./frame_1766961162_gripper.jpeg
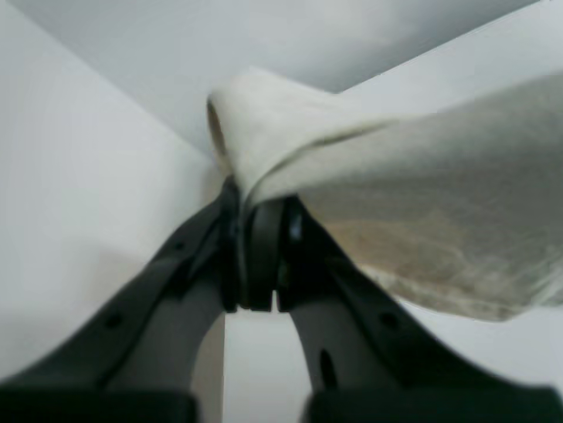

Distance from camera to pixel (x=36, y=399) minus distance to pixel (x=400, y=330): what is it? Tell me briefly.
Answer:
That's about -2.5 cm.
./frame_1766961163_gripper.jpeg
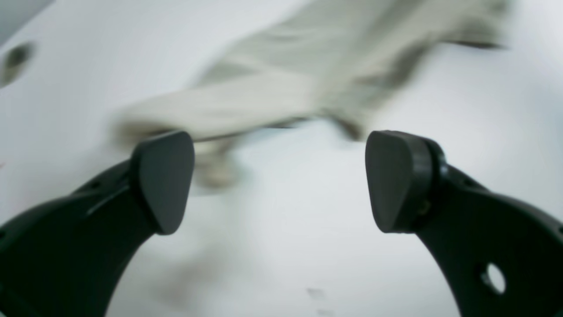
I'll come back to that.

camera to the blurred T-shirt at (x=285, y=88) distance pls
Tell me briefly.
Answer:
Maybe 26.4 cm.
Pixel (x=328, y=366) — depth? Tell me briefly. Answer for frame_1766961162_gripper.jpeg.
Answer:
Close to 7.9 cm.
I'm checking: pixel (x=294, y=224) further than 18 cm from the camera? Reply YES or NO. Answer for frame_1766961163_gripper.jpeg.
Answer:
YES
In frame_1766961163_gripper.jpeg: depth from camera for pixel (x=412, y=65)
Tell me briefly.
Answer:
25.4 cm.
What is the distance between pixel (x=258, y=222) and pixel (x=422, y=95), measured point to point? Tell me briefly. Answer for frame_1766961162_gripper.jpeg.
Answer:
54.1 cm
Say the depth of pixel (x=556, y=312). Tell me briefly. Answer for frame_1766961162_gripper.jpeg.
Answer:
About 34.0 cm from the camera.
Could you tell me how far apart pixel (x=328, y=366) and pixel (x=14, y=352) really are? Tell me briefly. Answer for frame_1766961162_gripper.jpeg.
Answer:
Straight line: 49.4 cm.
